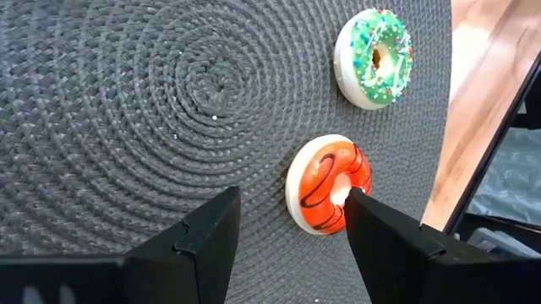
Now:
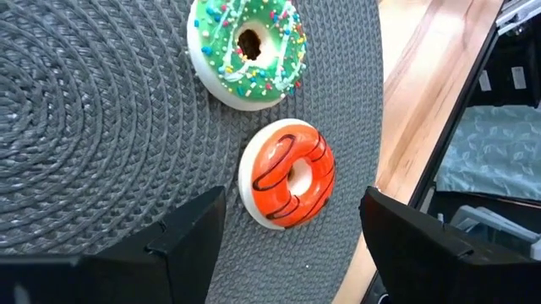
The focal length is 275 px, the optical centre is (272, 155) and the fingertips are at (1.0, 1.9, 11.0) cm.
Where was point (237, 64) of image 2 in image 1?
[372, 74]
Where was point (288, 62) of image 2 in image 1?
[401, 76]
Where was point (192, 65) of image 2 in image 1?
[334, 72]
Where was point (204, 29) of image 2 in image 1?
[357, 48]
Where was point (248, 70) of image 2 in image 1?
[378, 79]
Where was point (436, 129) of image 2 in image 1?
[483, 144]
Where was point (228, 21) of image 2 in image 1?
[372, 43]
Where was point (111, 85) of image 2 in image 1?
[285, 82]
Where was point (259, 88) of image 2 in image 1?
[383, 93]
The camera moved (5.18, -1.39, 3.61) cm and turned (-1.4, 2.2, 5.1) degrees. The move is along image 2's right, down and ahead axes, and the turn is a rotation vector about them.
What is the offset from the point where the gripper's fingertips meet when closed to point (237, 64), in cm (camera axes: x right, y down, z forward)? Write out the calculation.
Same point in image 1: (372, 74)
Lens distortion: small
Corrected for the turn = (372, 74) rotated by (1.4, -2.2, -5.1) degrees = (353, 60)
Shift in x = 353 - 237 = 116 px
Pixels from centre = 353 - 272 = 81 px
Depth = (focal length * move right - pixels from centre * move ahead) / shift = (275 * 5.18 - 81 * 3.61) / 116 = (1424.5 - 292.41) / 116 = 1132.09 / 116 = 9.8 cm
Right of the camera = (x - centre x) * depth / focal length = (237 - 272) * 9.8 / 275 = -1.2 cm
Down from the camera = (y - centre y) * depth / focal length = (64 - 155) * 9.8 / 275 = -3.2 cm
Offset = (right, down, depth) - fingertips = (-1.2, -3.2, 9.8) - (1.0, 1.9, 11.0) = (-2.2, -5.1, -1.2) cm
Would the fingertips close on that exact spot? no
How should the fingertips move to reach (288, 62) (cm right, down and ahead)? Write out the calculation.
Same point in image 1: (401, 76)
Lens distortion: small
Corrected for the turn = (401, 76) rotated by (1.4, -2.2, -5.1) degrees = (382, 59)
Shift in x = 382 - 288 = 94 px
Pixels from centre = 382 - 272 = 110 px
Depth = (focal length * move right - pixels from centre * move ahead) / shift = (275 * 5.18 - 110 * 3.61) / 94 = (1424.5 - 397.1) / 94 = 1027.4 / 94 = 10.9 cm
Right of the camera = (x - centre x) * depth / focal length = (288 - 272) * 10.9 / 275 = 0.6 cm
Down from the camera = (y - centre y) * depth / focal length = (62 - 155) * 10.9 / 275 = -3.7 cm
Offset = (right, down, depth) - fingertips = (0.6, -3.7, 10.9) - (1.0, 1.9, 11.0) = (-0.4, -5.6, -0.1) cm
Would the fingertips close on that exact spot? no
